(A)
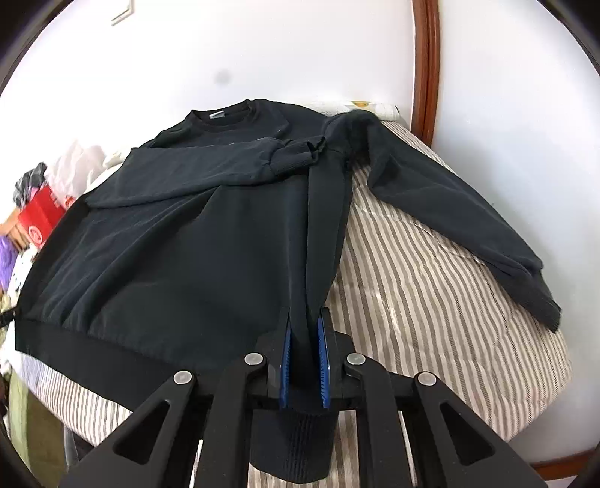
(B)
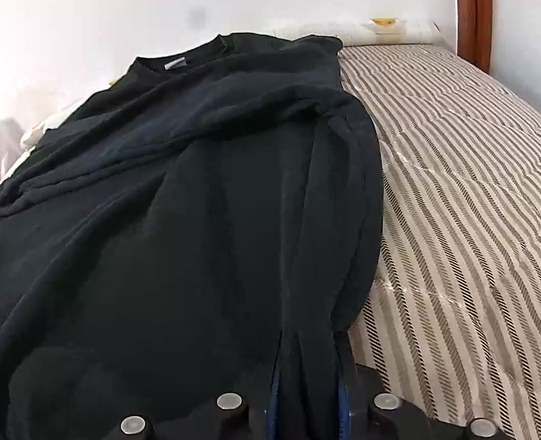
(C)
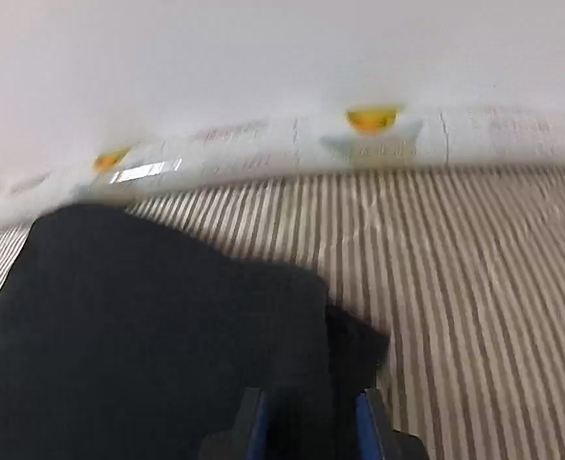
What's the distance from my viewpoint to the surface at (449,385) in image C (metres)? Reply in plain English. Somewhere near 0.187 metres.
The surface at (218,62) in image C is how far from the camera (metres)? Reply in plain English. That's 0.342 metres.
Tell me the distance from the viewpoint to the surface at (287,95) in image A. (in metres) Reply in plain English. Somewhere near 0.508 metres.
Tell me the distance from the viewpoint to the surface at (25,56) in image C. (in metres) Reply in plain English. Close to 0.338 metres.
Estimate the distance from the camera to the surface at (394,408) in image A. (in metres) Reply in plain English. The depth is 0.054 metres.
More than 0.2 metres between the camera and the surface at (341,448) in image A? no
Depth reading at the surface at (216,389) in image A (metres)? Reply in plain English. It's 0.064 metres away.
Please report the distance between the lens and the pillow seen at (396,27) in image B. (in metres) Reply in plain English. About 0.447 metres.
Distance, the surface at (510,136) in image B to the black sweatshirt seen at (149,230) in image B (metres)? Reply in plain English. About 0.293 metres.
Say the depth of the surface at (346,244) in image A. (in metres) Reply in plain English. 0.226 metres.
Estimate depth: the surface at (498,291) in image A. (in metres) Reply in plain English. Estimated at 0.172 metres.
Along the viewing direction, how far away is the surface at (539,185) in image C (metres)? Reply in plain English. 0.303 metres from the camera.
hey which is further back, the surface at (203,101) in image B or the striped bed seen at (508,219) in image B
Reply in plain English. The surface at (203,101) in image B, it's more distant.
